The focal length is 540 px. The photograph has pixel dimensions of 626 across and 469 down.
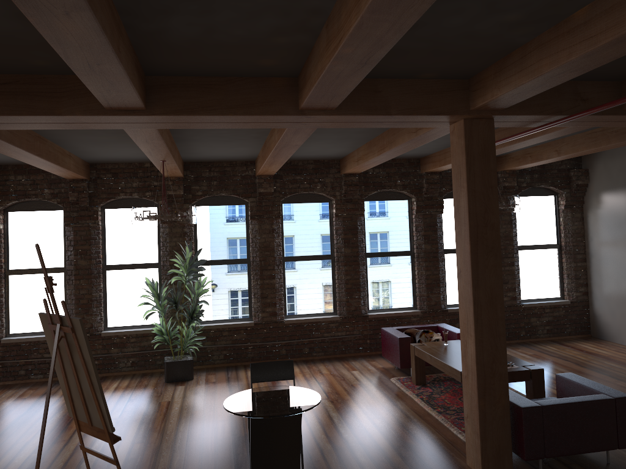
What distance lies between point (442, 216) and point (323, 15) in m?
7.28

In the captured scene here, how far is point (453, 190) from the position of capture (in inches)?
195

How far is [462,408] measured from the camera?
20.8ft

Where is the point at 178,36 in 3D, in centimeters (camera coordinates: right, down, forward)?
(-83, -107, 337)

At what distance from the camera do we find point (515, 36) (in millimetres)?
3596

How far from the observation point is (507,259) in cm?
989

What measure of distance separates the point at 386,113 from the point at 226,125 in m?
1.35

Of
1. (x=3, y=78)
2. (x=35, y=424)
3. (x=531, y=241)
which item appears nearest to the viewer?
(x=3, y=78)

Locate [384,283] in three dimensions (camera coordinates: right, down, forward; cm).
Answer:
(127, 132, 965)

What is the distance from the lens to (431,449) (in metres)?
5.23

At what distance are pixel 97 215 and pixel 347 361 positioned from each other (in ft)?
15.4

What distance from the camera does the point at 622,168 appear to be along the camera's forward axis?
9.20 meters

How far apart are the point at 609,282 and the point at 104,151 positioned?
8.68 meters

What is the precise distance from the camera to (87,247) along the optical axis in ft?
28.3

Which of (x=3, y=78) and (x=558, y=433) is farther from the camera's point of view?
(x=558, y=433)

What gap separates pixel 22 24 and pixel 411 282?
25.7 feet

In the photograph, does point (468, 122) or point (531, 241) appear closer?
point (468, 122)

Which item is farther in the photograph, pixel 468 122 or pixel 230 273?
pixel 230 273

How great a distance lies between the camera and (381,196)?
9.70 m

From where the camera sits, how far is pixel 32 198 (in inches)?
334

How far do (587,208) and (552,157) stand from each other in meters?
2.49

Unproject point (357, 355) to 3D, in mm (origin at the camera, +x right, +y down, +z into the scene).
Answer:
(761, 2502, 9295)

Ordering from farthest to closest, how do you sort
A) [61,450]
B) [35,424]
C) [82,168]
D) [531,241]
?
[531,241]
[82,168]
[35,424]
[61,450]
